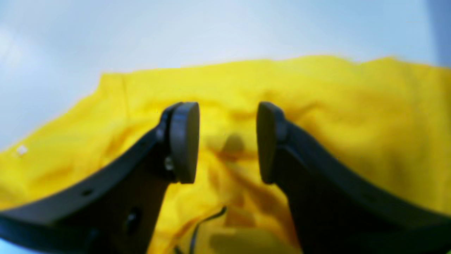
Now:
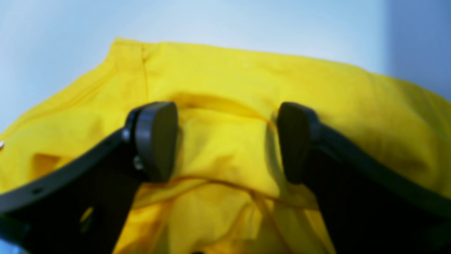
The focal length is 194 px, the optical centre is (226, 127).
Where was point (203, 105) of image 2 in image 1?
hidden
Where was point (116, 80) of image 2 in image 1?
[220, 108]
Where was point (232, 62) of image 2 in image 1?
[306, 103]
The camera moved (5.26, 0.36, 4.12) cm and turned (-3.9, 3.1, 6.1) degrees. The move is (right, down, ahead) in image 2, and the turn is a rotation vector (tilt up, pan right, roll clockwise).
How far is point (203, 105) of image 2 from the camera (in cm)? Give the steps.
In image 1: hidden, so can't triangulate
Estimated depth ≈ 11.8 cm
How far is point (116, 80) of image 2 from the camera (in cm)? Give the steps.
In image 1: (220, 108)
Lens distortion: small
Corrected for the turn = (220, 108) rotated by (3.9, -3.1, -6.1) degrees = (207, 96)
Shift in x = 207 - 116 = 91 px
Pixels from centre = 207 - 226 = -19 px
Depth = (focal length * move right - pixels from centre * move ahead) / shift = (194 * 5.26 - (-19) * 4.12) / 91 = (1020.44 - (-78.28)) / 91 = 1098.72 / 91 = 12.1 cm
